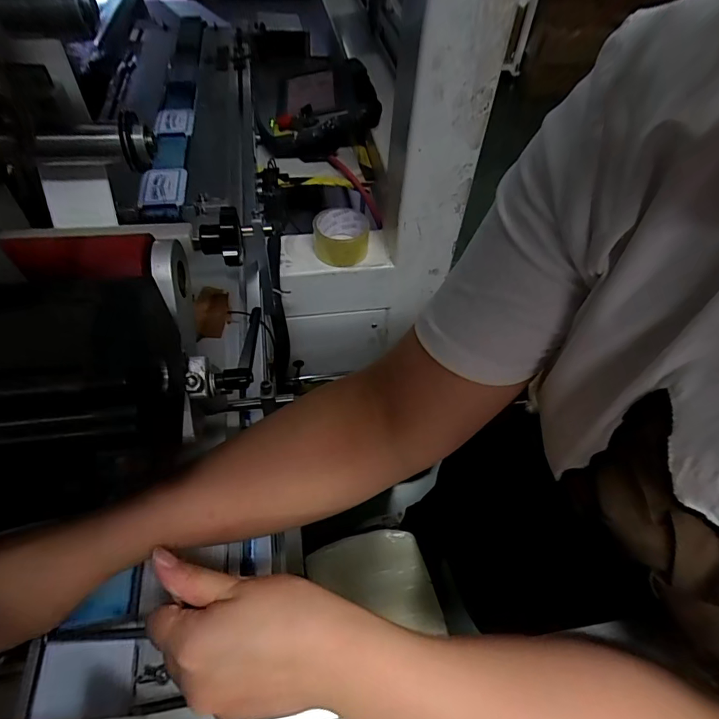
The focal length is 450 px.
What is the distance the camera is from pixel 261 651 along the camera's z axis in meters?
0.225

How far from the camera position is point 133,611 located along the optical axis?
0.322 metres

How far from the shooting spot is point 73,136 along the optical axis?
325mm

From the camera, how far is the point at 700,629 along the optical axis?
0.190m

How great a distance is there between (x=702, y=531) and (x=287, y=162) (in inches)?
28.92

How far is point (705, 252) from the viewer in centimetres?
17.5

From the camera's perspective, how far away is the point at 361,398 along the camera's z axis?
30.2cm

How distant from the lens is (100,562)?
10.54 inches

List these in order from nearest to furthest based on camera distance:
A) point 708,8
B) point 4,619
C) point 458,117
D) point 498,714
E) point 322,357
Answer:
point 708,8, point 498,714, point 4,619, point 458,117, point 322,357

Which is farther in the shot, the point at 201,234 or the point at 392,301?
the point at 392,301

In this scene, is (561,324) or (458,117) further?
(458,117)

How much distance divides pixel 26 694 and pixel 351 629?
225 mm

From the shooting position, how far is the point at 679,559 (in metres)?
0.201

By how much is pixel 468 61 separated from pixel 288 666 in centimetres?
56.3

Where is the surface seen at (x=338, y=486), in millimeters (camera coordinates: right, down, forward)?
(-14, 86, 301)

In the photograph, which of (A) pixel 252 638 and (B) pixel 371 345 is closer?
(A) pixel 252 638

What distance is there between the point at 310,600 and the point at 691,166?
26.1 cm

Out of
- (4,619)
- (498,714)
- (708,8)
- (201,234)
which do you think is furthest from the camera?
(201,234)

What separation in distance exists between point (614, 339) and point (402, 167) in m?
0.585

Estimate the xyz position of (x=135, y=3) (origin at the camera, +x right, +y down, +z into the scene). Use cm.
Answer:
(-74.7, -118.8, 149.0)

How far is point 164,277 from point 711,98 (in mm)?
273

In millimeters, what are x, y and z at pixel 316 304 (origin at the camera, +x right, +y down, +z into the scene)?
(-71, -92, 745)

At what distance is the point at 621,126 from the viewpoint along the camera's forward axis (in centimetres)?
17.8
